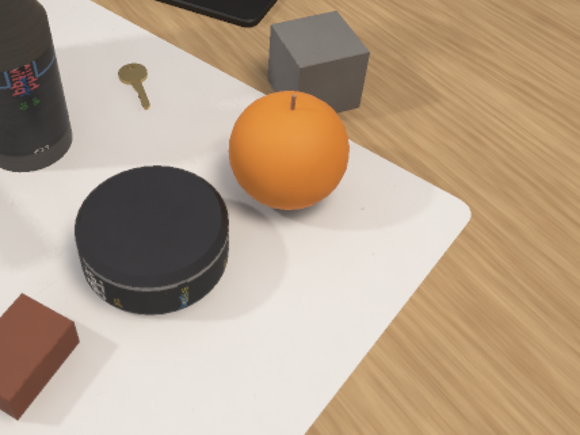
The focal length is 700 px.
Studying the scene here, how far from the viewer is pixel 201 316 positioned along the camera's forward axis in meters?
0.38

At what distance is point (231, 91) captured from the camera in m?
0.50

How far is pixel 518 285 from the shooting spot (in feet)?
1.36

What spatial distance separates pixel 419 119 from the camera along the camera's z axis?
0.50 m

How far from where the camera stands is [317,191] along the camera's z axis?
403 millimetres

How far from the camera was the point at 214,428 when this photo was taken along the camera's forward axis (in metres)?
0.35

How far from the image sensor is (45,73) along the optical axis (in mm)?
397

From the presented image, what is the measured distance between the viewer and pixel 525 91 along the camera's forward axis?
0.52 m

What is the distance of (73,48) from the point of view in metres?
0.52
